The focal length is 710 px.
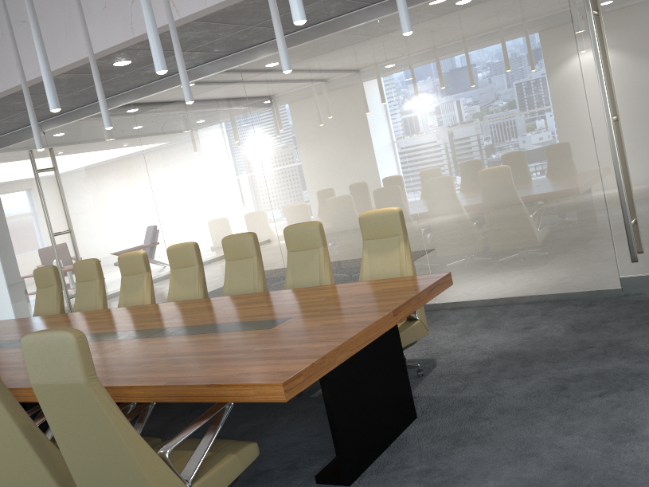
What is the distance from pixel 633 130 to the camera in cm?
672

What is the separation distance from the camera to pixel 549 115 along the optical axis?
7050 mm

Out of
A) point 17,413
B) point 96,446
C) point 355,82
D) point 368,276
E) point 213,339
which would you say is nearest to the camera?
point 96,446

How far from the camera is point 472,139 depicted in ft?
24.6

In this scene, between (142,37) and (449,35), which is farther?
(449,35)

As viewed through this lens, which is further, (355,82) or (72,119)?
(72,119)

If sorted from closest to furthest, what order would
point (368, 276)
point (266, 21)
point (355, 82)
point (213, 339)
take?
point (213, 339)
point (368, 276)
point (266, 21)
point (355, 82)

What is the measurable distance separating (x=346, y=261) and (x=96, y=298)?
3.00 m

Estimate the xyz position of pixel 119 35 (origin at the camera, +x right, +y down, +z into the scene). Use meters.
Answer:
(-2.01, -2.04, 6.87)

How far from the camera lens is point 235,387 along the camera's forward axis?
12.0 feet

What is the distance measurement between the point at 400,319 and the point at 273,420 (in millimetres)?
1650

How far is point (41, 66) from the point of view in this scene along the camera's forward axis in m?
4.61

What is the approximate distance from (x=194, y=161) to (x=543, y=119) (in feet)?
15.3

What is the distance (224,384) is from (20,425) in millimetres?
1140

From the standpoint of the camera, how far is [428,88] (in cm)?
764

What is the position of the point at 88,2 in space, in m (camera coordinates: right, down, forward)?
(-2.36, -2.41, 7.00)

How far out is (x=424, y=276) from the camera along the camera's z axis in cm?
545

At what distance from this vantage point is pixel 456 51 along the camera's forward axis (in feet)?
24.3

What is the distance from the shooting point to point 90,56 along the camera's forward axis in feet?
20.4

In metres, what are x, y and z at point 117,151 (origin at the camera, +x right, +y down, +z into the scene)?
(-3.03, -1.34, 10.27)

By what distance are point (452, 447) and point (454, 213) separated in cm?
373

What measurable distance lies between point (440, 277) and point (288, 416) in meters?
1.66

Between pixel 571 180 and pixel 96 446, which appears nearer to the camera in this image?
pixel 96 446
